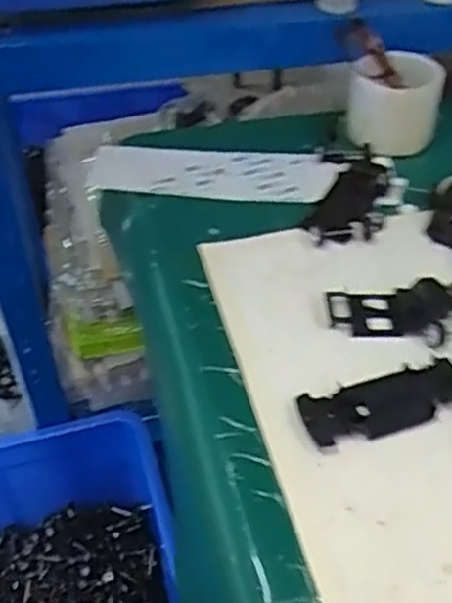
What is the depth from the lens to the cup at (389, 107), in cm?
71.3
